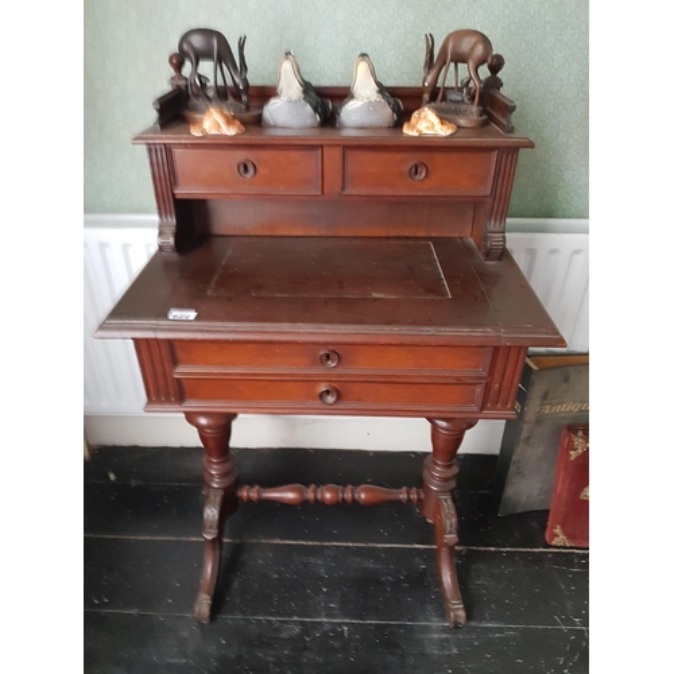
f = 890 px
Let me know the length of the red hardback book.
=> I make the red hardback book about 0.22 m.
How much is the width of the ceramic bird ornament at (x=294, y=100)?
=> Looks like 0.12 m.
The carved deer figurine at (x=219, y=57): how wide?
=> roughly 0.14 m
The red hardback book vs the carved deer figurine at (x=219, y=57), which is nearer the lens?
=> The carved deer figurine.
